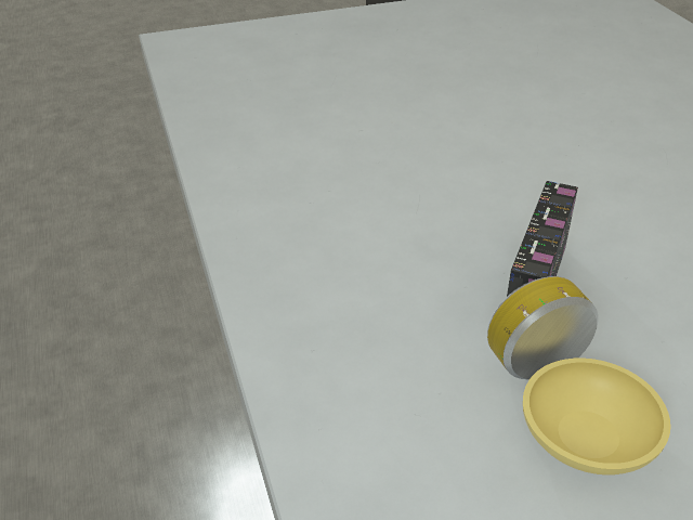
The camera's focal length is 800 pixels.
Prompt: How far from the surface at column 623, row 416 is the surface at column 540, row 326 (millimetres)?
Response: 95

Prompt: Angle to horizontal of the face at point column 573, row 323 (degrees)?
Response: 90

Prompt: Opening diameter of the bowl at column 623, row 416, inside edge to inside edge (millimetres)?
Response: 96

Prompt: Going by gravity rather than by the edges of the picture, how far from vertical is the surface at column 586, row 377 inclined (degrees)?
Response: 36

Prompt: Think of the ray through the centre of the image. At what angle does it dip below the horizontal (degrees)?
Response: 39

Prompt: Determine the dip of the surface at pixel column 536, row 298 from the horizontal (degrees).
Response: 19

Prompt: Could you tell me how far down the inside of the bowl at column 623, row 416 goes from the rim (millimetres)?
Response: 28

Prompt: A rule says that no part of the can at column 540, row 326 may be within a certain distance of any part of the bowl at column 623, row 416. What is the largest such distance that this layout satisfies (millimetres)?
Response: 8

